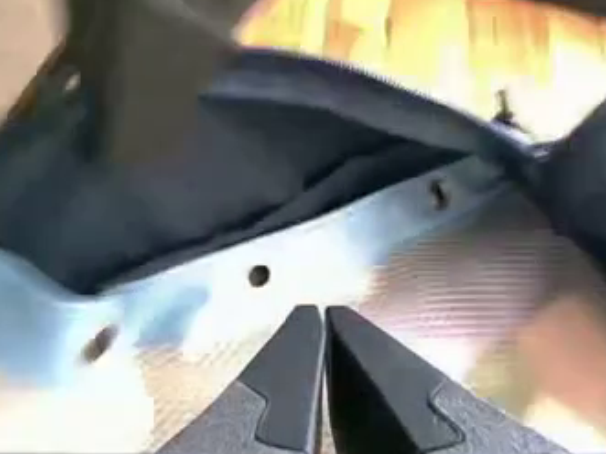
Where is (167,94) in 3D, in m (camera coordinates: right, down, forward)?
(-0.031, -0.031, 0.135)

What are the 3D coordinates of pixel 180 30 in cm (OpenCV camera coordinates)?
(-2.7, -4.3, 12.8)

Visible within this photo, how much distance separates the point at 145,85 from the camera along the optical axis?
13.0 centimetres

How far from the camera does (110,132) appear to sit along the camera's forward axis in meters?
0.132

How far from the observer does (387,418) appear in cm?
6.7

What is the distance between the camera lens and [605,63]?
46.8 cm

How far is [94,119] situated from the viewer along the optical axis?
13.2cm

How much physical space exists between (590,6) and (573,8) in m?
0.013

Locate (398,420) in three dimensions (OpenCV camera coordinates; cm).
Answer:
(1.0, 2.1, 6.5)

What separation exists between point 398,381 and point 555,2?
516mm

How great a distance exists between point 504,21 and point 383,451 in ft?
1.565

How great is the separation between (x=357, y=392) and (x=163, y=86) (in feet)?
0.282

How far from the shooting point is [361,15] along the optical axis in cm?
44.9

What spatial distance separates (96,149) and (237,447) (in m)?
0.096

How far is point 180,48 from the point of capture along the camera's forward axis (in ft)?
0.428

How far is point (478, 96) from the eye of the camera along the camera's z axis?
415 millimetres

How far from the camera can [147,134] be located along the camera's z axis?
138 mm
